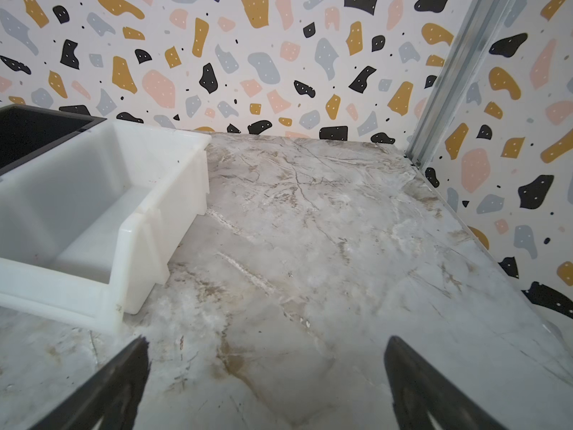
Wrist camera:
distant one of the spot at pixel <288, 79>, the spot at pixel <416, 260> ... the spot at pixel <288, 79>
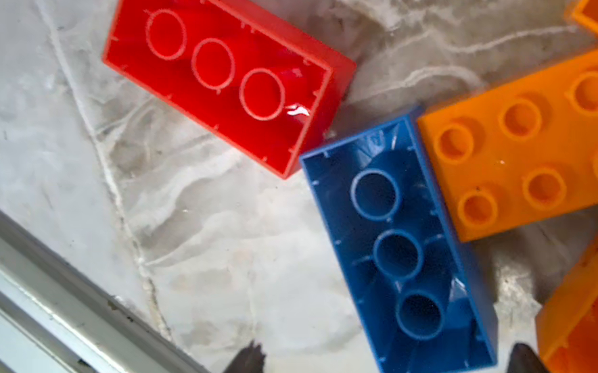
distant one of the spot at pixel <60, 220>, the spot at pixel <529, 363> ... the spot at pixel <60, 220>
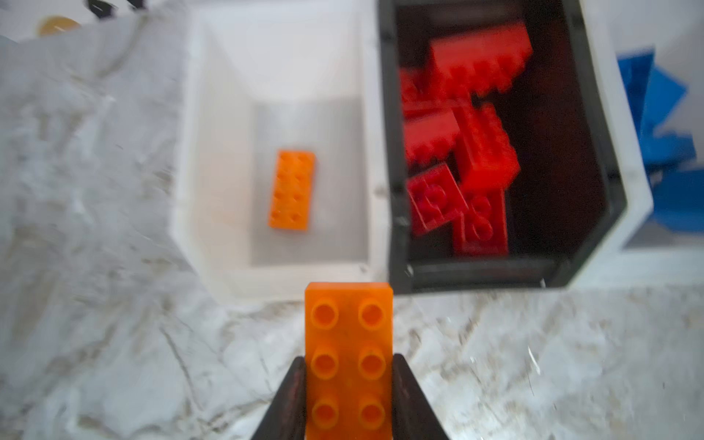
distant one of the spot at pixel <525, 298>, the spot at pixel <286, 422> ... the spot at pixel <525, 298>
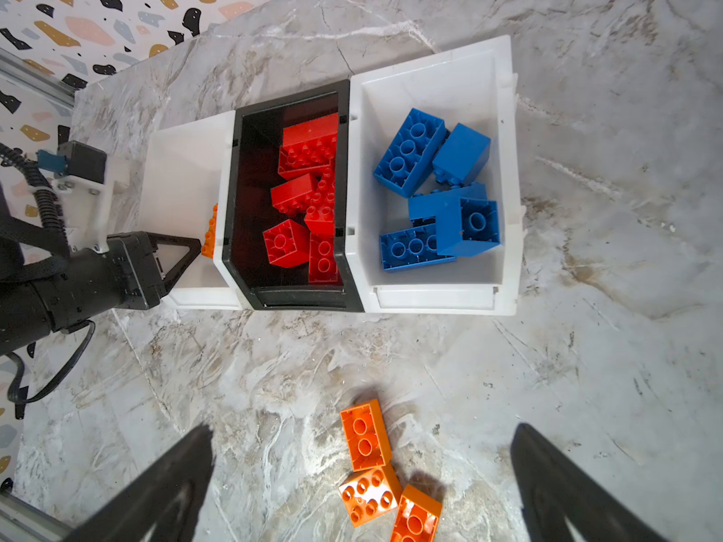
distant one of the spot at pixel <611, 148>, the spot at pixel <605, 516> ... the spot at pixel <611, 148>
